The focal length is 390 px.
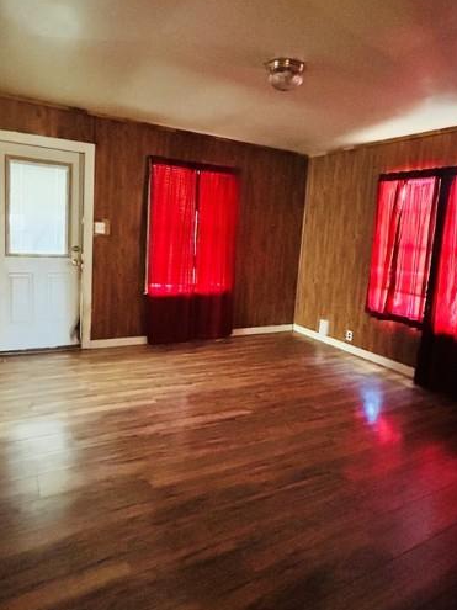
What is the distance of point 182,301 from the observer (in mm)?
4676

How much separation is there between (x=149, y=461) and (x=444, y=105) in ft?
11.0

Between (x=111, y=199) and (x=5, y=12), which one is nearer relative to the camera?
(x=5, y=12)

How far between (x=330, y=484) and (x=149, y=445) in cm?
110

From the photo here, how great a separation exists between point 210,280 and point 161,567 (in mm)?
3445

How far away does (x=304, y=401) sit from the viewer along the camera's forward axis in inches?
133

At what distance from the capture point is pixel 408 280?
408 cm

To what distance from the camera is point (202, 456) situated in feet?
8.02

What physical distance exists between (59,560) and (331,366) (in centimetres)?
324

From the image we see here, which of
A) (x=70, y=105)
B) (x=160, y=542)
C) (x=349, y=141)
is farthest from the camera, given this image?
(x=349, y=141)

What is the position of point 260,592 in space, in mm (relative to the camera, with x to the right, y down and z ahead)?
(118, 1084, 1573)

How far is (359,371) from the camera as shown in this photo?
4209 mm

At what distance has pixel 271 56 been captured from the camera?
2.33 meters

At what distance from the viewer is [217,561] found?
5.57 ft

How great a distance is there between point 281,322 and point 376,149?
8.32 ft

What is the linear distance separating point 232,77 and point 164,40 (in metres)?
0.66

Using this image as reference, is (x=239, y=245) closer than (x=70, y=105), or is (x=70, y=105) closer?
(x=70, y=105)

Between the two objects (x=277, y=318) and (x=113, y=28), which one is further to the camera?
(x=277, y=318)

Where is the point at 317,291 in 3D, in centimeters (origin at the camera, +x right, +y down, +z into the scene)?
(118, -20, 536)

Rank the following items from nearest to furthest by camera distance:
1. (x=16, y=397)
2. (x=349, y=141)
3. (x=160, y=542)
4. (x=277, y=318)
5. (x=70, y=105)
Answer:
(x=160, y=542) < (x=16, y=397) < (x=70, y=105) < (x=349, y=141) < (x=277, y=318)

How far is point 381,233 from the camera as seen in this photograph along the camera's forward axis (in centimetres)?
431

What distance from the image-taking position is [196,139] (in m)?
4.48

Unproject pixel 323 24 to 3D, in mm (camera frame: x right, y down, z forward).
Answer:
(482, -1439, 1953)
